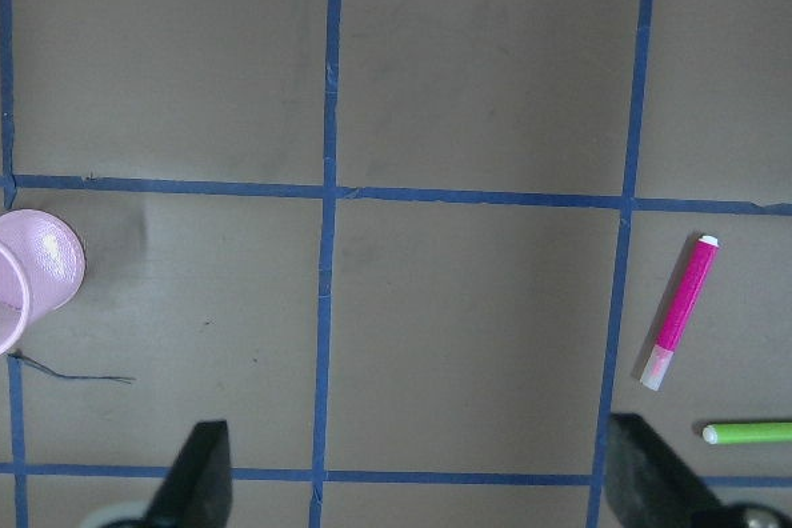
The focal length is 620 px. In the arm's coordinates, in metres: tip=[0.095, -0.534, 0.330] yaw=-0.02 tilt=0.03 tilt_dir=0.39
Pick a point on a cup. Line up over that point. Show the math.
Cup: pixel (0, 290)
Spot straight below the gripper: (373, 247)
Offset right in the picture ≈ -0.290 m
Offset up in the picture ≈ -0.027 m
Picture right, in the arm's axes = (cos(yaw), sin(yaw)) = (cos(-0.02), sin(-0.02)) = (1.000, -0.020)
Picture up, in the arm's axes = (-sin(yaw), cos(yaw)) = (0.020, 1.000)
Move = offset right × picture right + offset up × picture up = -0.290 × (1.000, -0.020) + (-0.027) × (0.020, 1.000) = (-0.291, -0.021) m
New position = tip + move = (0.095, -0.534) + (-0.291, -0.021) = (-0.196, -0.555) m
Length of the move = √((-0.291)² + (-0.021)²) = 0.292 m
Lined up before moving (within 0.02 m)? 0.292 ≥ 0.02, so no
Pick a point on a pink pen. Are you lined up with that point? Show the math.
Pink pen: pixel (682, 312)
Spot straight below the gripper: (373, 247)
Offset right in the picture ≈ 0.250 m
Offset up in the picture ≈ -0.058 m
Picture right, in the arm's axes = (cos(yaw), sin(yaw)) = (cos(-0.02), sin(-0.02)) = (1.000, -0.020)
Picture up, in the arm's axes = (-sin(yaw), cos(yaw)) = (0.020, 1.000)
Move = offset right × picture right + offset up × picture up = 0.250 × (1.000, -0.020) + (-0.058) × (0.020, 1.000) = (0.249, -0.063) m
New position = tip + move = (0.095, -0.534) + (0.249, -0.063) = (0.344, -0.597) m
Length of the move = √(0.249² + (-0.063)²) = 0.257 m
Lined up (within 0.02 m)? 0.257 ≥ 0.02, so no
